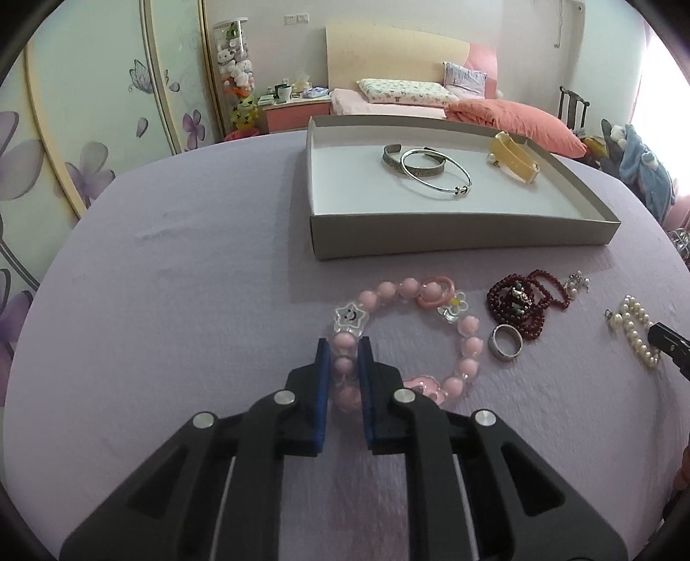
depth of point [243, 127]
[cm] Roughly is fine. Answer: approximately 165 cm
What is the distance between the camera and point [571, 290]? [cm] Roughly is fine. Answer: approximately 15 cm
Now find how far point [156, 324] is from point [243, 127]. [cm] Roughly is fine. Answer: approximately 202 cm
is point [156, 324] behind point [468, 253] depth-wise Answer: no
